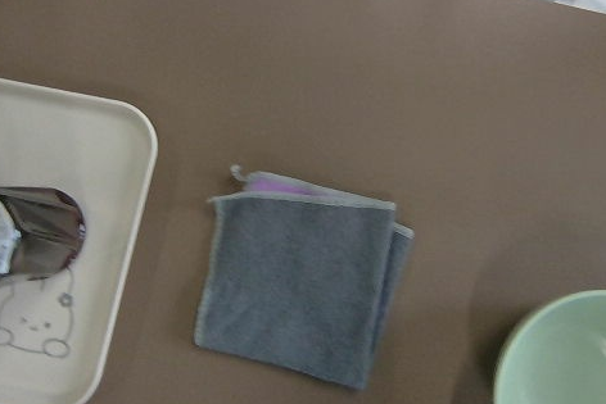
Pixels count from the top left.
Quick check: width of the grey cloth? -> That'd be about 13 centimetres.
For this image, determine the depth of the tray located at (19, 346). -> The depth is 41 centimetres.
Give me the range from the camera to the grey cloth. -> 42 centimetres or so.
